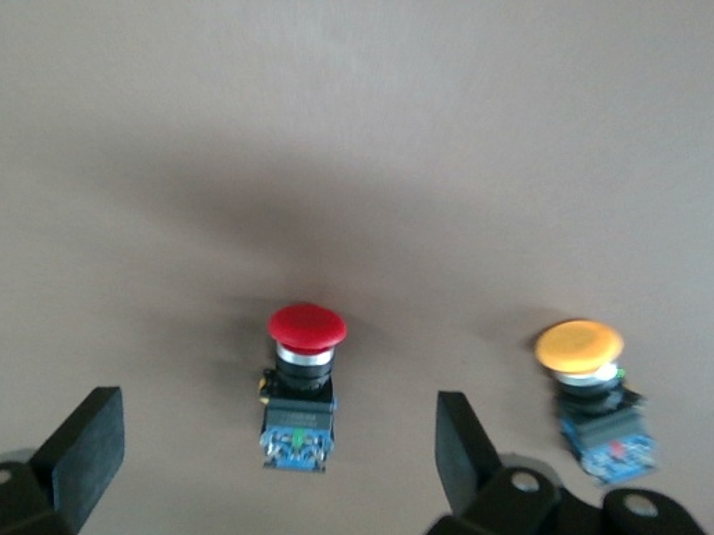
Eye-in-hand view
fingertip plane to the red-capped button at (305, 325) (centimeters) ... 10.0
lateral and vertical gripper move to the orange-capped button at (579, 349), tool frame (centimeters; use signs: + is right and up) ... (+14.1, -2.1)
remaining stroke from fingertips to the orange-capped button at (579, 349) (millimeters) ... 98
